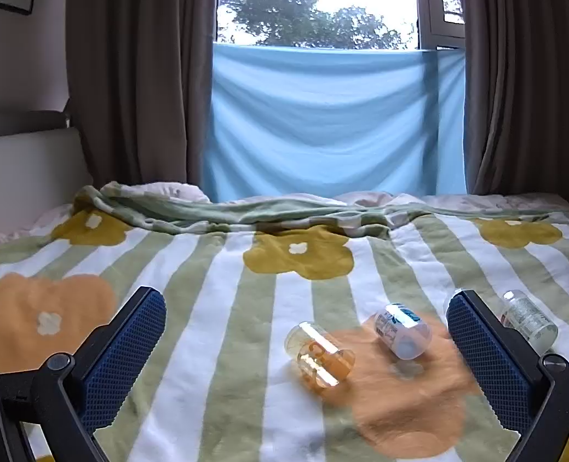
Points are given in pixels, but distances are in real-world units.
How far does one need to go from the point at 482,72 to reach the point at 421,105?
294mm

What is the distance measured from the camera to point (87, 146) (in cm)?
108.0

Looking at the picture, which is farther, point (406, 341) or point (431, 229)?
point (431, 229)

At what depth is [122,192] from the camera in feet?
2.78

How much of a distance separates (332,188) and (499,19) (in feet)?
3.15

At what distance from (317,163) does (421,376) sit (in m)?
1.02

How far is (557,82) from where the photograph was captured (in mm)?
937

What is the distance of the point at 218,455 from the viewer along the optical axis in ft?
0.96

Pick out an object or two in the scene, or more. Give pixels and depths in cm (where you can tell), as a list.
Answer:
- amber cup (321,356): 38.7 cm
- pale label (530,316): 37.2 cm
- white pillow (7,177)
- blue-labelled clear cup (403,330)

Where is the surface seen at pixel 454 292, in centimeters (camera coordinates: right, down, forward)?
(31.1, 12.1, 56.2)

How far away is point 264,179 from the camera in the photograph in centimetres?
132.1

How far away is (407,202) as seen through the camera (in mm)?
949

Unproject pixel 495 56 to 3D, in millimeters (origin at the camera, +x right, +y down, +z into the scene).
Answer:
(786, -637, 952)

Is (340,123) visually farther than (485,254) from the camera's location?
Yes

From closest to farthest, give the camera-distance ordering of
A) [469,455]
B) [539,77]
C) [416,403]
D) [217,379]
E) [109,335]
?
1. [109,335]
2. [469,455]
3. [416,403]
4. [217,379]
5. [539,77]

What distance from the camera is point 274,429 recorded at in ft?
1.06

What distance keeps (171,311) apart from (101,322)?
0.411 ft

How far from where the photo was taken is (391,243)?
0.78 meters
